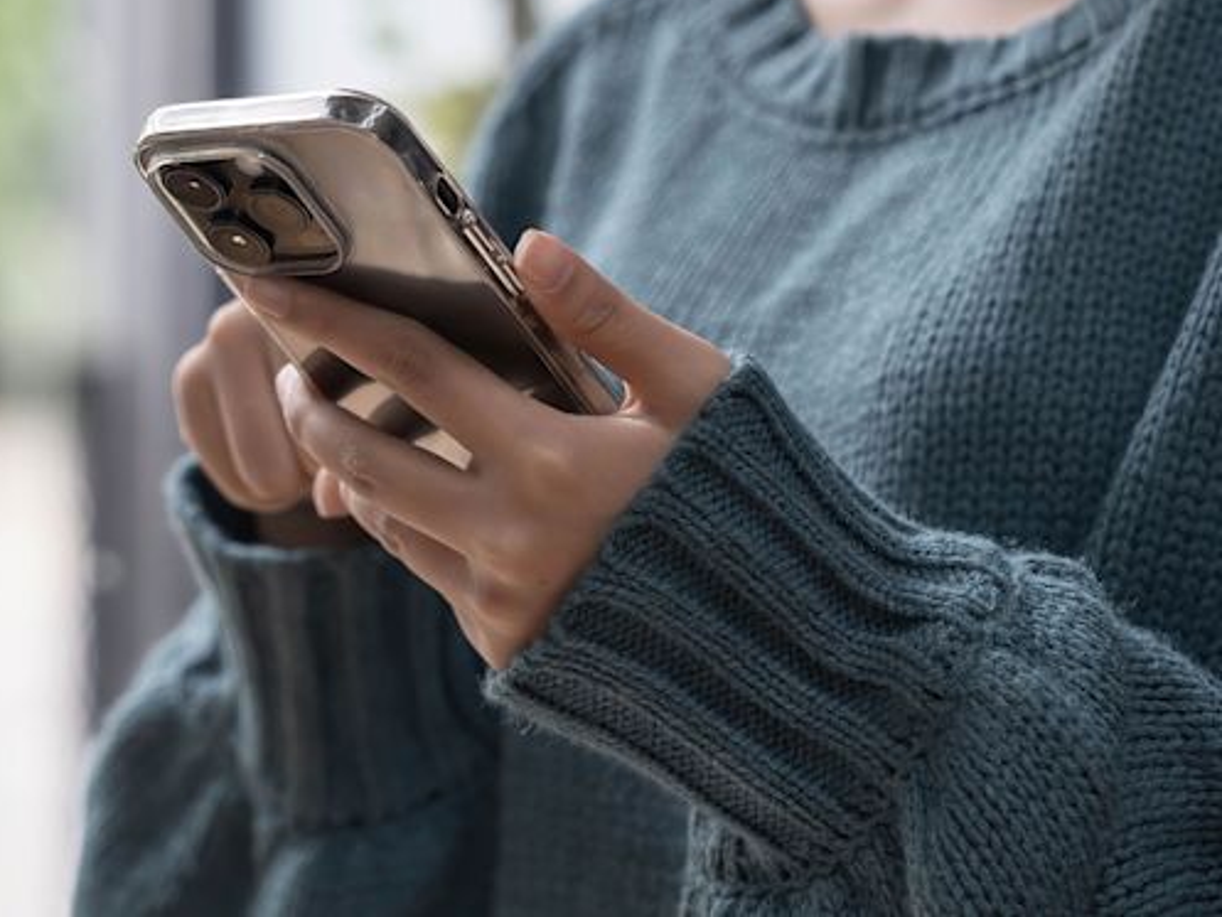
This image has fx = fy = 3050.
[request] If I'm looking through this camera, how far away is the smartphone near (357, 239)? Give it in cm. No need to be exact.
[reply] About 71 cm
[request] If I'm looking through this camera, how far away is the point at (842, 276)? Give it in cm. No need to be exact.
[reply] About 89 cm
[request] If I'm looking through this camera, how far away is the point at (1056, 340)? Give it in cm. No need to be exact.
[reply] About 82 cm
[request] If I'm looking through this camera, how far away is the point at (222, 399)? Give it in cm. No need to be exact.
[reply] About 86 cm
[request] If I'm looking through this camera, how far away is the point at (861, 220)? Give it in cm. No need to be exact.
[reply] About 89 cm
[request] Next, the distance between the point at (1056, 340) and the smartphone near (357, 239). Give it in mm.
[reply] About 211 mm
